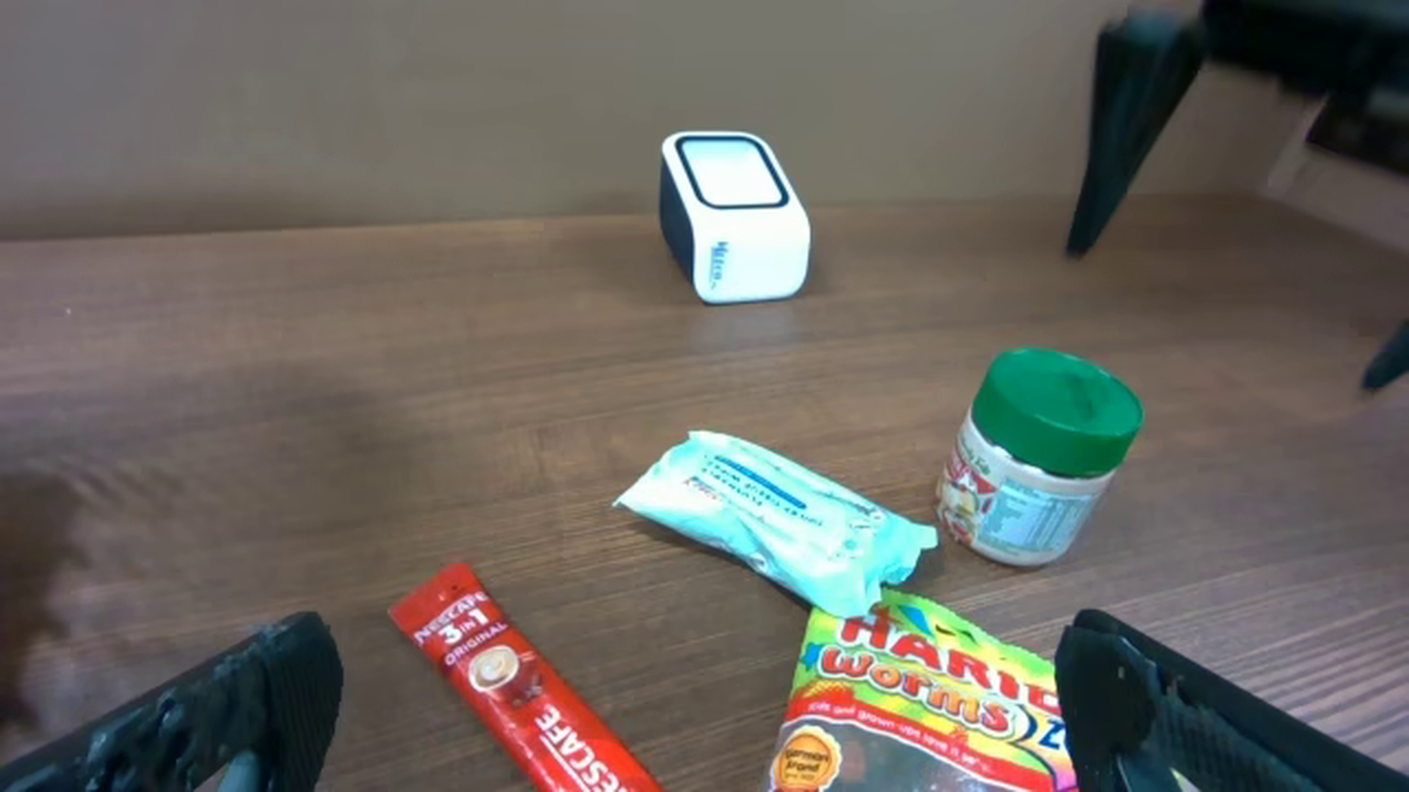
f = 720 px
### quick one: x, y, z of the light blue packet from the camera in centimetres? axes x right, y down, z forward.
[1.5, 4.5, 32.3]

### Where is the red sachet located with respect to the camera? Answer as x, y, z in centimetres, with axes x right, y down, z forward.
[-5.1, 11.5, 24.1]

